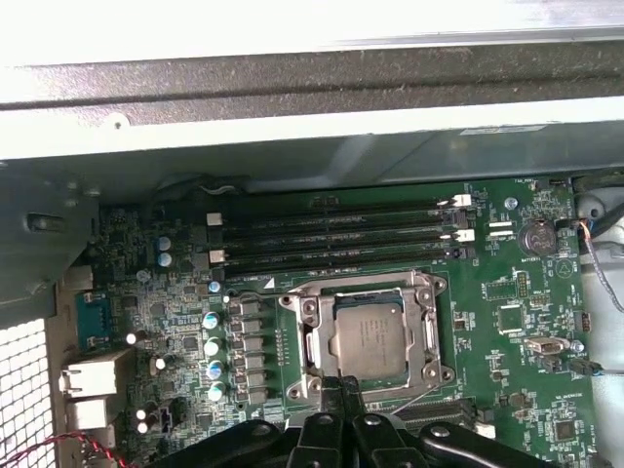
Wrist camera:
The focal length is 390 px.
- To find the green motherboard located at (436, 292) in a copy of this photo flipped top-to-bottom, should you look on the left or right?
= right
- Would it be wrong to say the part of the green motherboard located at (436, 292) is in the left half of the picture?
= yes
